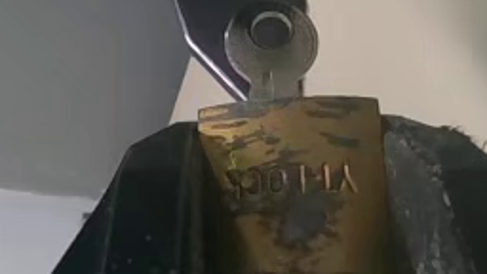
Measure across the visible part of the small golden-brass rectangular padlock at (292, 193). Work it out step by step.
True span ≈ 2.0 cm
Opposite edges: (221, 197), (384, 189)
Apparent span = √((384 − 221)² + (197 − 189)²) = 163 px
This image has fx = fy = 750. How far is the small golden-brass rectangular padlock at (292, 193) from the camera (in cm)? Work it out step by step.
Distance = focal length × true span ÷ apparent span = 750 × 2.0 ÷ 163 = 9.2 cm
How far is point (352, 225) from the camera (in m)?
0.09
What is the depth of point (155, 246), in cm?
7.0
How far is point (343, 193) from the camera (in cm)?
9.0
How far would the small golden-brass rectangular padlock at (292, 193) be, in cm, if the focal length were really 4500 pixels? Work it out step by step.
Distance = focal length × true span ÷ apparent span = 4500 × 2.0 ÷ 163 = 55.2 cm
